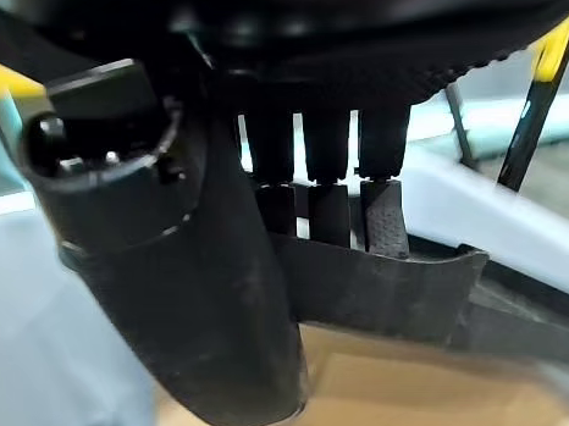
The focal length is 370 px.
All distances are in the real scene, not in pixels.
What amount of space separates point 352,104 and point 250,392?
0.060m

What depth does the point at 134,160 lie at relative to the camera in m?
0.052

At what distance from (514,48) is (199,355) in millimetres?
70

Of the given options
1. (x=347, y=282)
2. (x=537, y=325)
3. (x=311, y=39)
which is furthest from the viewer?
(x=537, y=325)

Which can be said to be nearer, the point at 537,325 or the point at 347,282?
the point at 347,282

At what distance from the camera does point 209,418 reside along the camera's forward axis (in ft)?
0.248

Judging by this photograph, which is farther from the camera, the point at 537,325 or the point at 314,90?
the point at 537,325

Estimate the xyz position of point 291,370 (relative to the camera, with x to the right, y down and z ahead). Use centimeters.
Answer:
(0.1, 3.4, 7.6)

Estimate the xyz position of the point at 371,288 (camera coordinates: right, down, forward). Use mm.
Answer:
(20, 17, 83)

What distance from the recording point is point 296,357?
0.077m

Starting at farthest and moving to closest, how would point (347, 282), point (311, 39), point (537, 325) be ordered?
point (537, 325), point (347, 282), point (311, 39)

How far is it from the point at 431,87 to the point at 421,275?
0.042m

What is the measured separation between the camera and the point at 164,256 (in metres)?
0.057

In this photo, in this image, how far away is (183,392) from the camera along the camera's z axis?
70 millimetres

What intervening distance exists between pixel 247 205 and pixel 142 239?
0.019 meters

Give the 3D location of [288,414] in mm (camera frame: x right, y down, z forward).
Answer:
(1, 46, 81)

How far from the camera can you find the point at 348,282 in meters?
0.082

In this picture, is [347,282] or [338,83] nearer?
[338,83]

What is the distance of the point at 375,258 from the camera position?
81 mm

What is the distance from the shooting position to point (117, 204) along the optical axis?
5.2 cm

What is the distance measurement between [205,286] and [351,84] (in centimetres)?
4.1

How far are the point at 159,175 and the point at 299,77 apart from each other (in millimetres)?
27

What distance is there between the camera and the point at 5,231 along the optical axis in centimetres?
28.8
